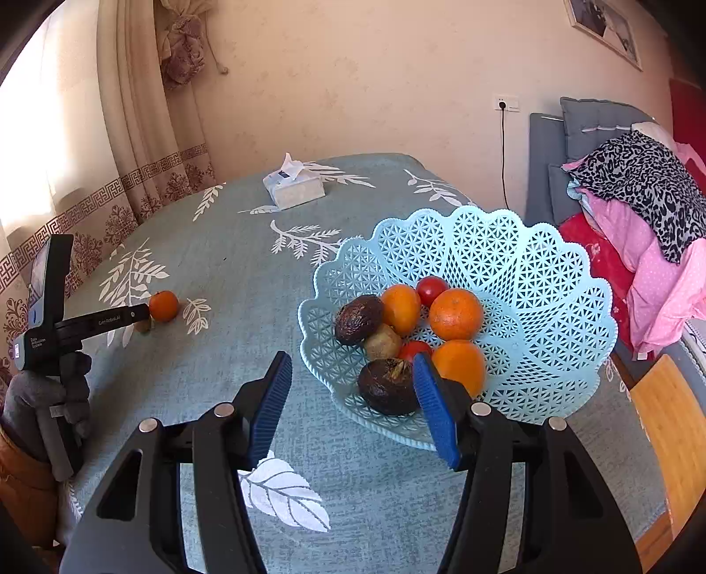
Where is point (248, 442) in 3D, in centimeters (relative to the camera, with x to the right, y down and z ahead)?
(-3.0, 4.4, 6.6)

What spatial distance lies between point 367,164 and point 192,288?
466 millimetres

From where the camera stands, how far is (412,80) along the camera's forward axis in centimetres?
96.6

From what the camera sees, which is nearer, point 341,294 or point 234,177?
point 341,294

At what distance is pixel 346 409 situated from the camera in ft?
0.38

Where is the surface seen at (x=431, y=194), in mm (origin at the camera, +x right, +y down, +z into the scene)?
(135, -157, 414)

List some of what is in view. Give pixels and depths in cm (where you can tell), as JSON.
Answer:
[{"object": "orange", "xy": [163, 305], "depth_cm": 26.0}, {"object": "wooden chair seat", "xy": [670, 424]}, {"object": "light-blue lattice basket", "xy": [529, 274], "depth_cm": 19.5}]

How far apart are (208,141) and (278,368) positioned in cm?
138.0

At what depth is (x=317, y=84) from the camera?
0.96 meters

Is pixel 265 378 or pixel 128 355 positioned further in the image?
pixel 128 355

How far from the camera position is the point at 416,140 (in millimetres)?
1147

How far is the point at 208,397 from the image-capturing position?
181mm

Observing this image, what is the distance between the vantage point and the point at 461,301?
0.571 ft

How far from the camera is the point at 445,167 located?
123.2cm

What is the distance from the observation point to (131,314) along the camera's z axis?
21.6 cm

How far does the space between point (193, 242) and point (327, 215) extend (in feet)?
0.82

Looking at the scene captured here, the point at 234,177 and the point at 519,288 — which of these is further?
the point at 234,177

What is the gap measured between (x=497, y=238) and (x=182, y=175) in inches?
40.55
